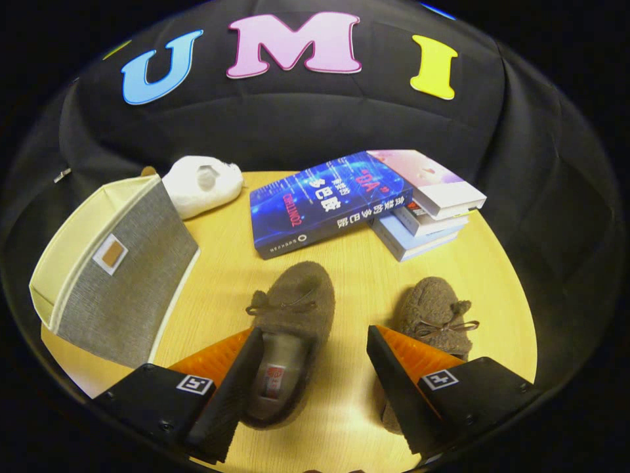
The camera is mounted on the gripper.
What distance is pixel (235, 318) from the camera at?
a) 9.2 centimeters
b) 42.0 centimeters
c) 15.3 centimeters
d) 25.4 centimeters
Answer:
d) 25.4 centimeters
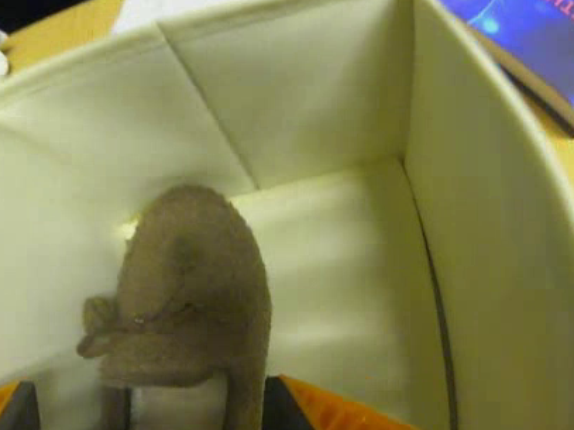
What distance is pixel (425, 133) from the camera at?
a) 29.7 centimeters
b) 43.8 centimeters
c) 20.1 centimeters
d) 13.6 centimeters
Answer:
c) 20.1 centimeters
